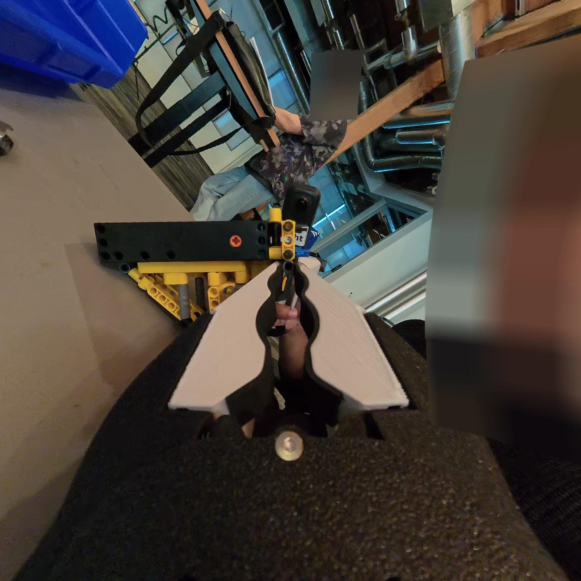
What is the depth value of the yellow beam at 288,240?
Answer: 14.7 cm
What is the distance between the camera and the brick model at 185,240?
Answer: 15.0 cm
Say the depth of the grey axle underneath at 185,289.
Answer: 16.9 cm
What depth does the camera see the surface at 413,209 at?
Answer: 327.6 cm
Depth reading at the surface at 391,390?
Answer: 6.8 cm
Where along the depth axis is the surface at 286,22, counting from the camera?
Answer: 463.7 cm
